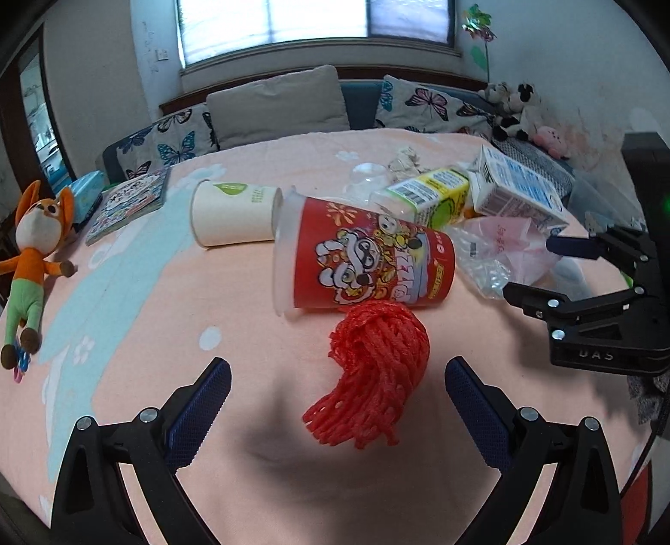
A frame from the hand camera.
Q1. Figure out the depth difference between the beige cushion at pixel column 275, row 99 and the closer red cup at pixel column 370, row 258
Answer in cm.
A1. about 77.0 cm

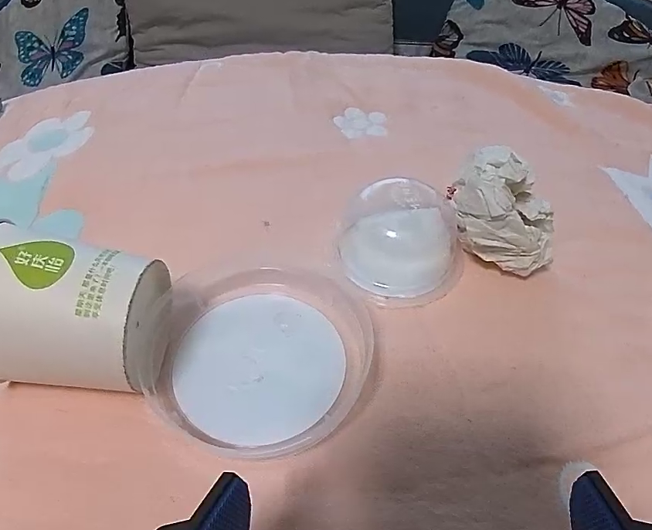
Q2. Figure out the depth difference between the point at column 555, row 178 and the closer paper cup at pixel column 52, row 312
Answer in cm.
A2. about 14.8 cm

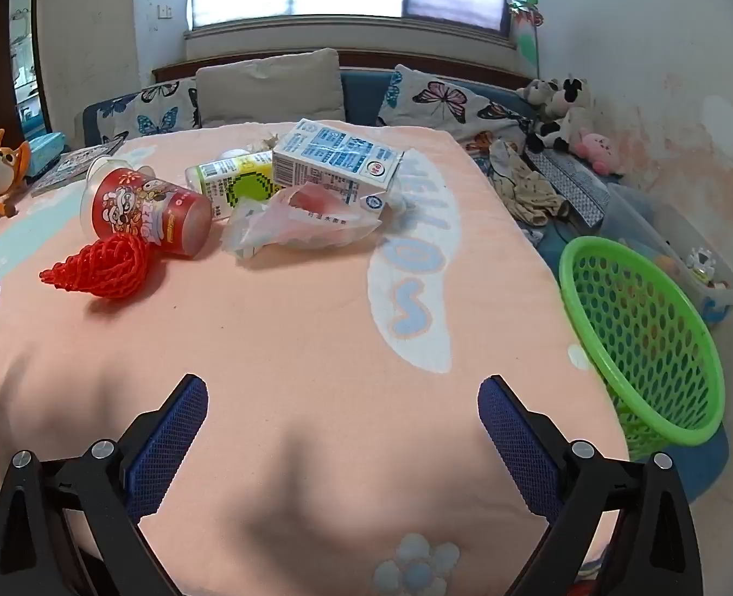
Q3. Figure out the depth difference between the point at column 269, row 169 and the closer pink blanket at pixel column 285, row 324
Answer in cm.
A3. about 8.1 cm

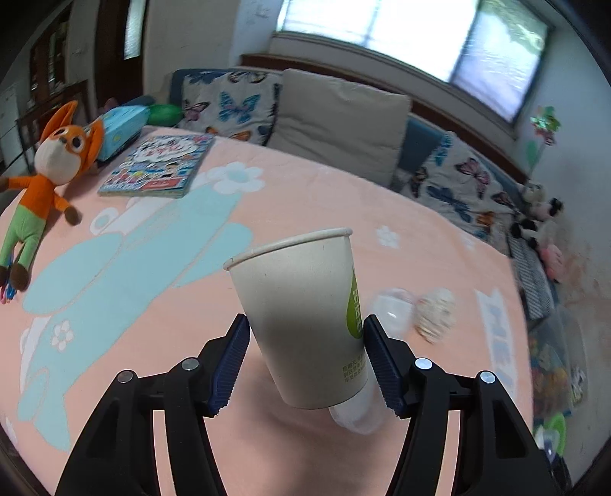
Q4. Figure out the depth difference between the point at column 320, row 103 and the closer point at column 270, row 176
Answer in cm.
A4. about 47.7 cm

